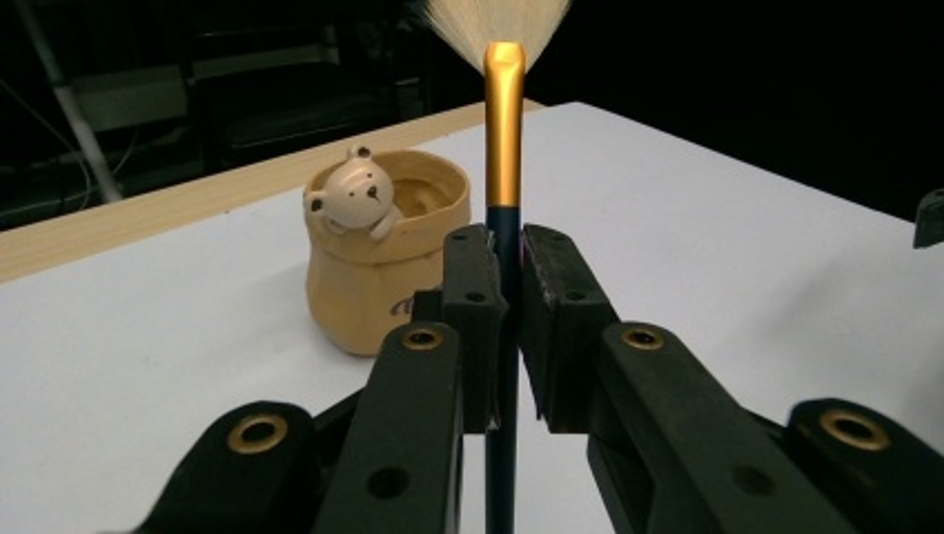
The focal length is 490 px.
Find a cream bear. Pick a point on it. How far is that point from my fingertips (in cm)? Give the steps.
Where the fingertips would meet: pixel (515, 275), depth ≈ 11.2 cm
Cream bear: pixel (352, 203), depth ≈ 18.1 cm
Ahead = object depth - fingertip depth = 18.1 - 11.2 = 6.9 cm
Right of the fingertips ≈ -5.5 cm
Down from the fingertips ≈ -2.6 cm
Straight-line distance = √(ahead² + right² + down²) = √(6.9² + (-5.5)² + (-2.6)²) = 9.2 cm
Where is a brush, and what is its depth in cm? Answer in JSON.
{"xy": [497, 32], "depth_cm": 9.7}
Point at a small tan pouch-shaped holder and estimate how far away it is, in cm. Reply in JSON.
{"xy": [368, 272], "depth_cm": 21.0}
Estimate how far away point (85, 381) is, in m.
0.222
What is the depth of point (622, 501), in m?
0.071
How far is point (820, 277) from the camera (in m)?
0.316
